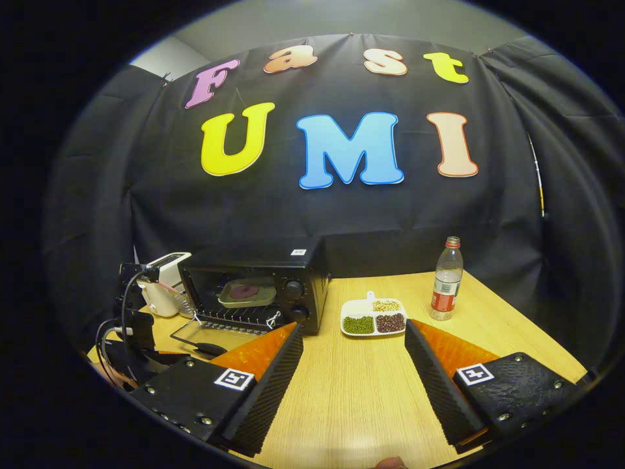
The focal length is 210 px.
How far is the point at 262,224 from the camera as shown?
0.721m

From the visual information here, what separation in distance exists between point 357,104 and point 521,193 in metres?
0.748

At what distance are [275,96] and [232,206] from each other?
0.501 m

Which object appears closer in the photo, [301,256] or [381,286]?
[301,256]

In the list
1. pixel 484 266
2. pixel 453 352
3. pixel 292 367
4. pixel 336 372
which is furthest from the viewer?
pixel 484 266

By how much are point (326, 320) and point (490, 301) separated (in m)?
0.457

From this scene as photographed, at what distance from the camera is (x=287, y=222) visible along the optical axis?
0.706m

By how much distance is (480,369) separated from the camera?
0.050m

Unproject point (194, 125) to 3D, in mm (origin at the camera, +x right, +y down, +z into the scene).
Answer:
(-551, -540, 699)

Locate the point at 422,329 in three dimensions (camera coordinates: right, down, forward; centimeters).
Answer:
(7.0, 7.3, 11.1)

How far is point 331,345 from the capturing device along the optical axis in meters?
0.376

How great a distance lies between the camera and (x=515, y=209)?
1.665 feet

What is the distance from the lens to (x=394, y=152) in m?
0.609

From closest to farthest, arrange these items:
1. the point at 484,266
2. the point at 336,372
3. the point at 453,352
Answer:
the point at 453,352 < the point at 336,372 < the point at 484,266

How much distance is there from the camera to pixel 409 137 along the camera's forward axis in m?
0.588

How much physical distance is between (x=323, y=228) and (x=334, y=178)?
7.41 inches

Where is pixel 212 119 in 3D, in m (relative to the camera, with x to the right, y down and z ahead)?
(-0.440, -0.530, 0.670)

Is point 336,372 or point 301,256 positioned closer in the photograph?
point 336,372

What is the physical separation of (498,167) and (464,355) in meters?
0.848

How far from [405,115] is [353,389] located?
0.874 meters

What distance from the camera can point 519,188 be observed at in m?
0.488

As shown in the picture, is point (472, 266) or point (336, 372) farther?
point (472, 266)

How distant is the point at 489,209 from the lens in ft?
1.835
